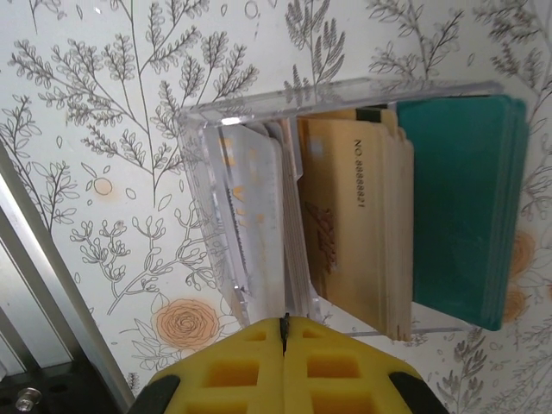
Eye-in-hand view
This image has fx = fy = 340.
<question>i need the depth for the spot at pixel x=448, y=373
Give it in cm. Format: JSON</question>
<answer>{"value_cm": 24.6}</answer>
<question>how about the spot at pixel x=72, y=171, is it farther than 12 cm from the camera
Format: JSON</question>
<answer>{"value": true}</answer>
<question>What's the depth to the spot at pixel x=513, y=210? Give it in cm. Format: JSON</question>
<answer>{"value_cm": 11.0}</answer>
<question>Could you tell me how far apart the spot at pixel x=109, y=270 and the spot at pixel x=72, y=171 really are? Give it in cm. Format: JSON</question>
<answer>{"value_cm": 5.8}</answer>
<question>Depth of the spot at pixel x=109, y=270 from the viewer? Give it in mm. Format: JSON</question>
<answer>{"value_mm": 188}</answer>
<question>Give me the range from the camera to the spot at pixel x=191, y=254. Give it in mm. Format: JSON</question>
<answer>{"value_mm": 188}</answer>
